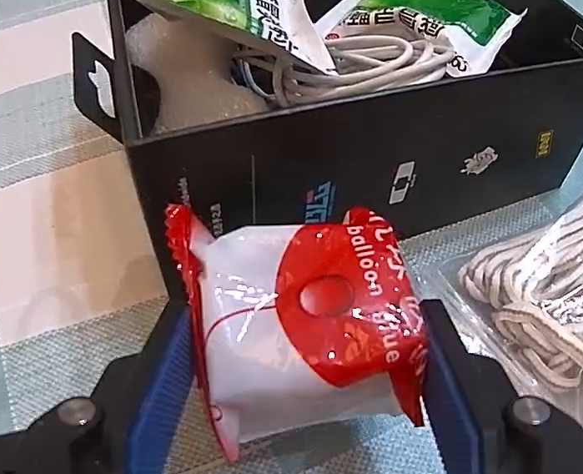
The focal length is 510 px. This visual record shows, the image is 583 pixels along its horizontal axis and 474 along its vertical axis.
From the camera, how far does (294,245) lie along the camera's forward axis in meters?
0.123

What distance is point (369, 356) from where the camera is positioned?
4.12 inches

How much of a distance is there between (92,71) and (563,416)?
0.548ft

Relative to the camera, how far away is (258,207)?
14.6 centimetres

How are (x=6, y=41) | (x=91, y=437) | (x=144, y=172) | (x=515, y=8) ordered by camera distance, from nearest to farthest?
(x=91, y=437) → (x=144, y=172) → (x=515, y=8) → (x=6, y=41)

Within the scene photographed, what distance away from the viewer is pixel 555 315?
153 mm

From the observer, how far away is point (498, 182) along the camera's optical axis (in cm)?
18.5

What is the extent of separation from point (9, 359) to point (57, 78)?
159 millimetres

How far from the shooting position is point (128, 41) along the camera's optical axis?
16.4 centimetres

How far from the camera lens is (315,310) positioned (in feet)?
0.364

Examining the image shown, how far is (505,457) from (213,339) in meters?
0.062

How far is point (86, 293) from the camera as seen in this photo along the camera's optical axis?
0.172 m

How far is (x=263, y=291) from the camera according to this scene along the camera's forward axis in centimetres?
11.4

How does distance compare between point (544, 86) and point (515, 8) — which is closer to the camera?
point (544, 86)

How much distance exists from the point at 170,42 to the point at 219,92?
0.084ft

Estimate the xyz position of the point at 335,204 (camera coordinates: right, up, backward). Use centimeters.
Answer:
(1.4, 1.0, -15.8)

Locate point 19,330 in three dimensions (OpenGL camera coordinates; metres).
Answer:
(-0.096, -0.035, -0.161)

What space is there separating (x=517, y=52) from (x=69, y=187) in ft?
0.684

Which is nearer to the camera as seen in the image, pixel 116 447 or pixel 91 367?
pixel 116 447

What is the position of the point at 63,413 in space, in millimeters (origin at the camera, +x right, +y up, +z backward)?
(-39, -31, -79)

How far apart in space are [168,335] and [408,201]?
9.9cm

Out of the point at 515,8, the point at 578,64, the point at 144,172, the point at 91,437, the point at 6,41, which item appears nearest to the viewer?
the point at 91,437

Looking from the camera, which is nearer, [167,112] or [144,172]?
[144,172]
